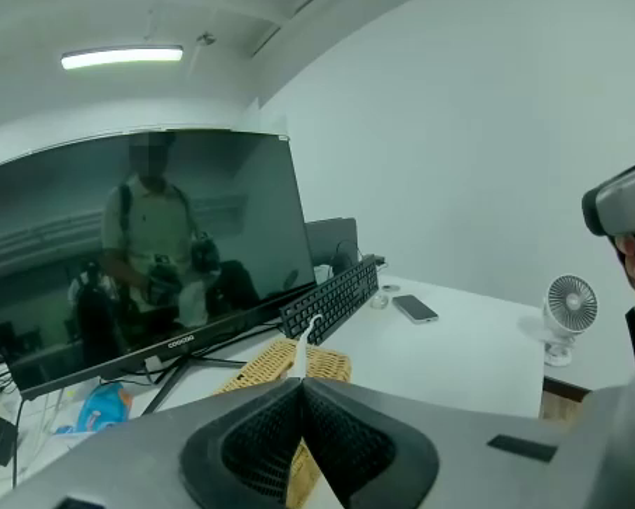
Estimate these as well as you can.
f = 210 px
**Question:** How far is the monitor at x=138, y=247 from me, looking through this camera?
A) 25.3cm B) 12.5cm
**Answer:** A

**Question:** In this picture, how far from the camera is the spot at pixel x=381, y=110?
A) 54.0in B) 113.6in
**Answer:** A

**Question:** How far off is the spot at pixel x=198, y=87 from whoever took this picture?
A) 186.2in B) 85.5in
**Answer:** B

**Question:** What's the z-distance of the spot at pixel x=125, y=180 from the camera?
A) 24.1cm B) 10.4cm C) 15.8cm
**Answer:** A

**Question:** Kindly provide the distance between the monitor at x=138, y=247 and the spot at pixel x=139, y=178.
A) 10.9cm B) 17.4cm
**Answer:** A

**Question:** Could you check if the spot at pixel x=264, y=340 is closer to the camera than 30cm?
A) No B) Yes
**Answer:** A

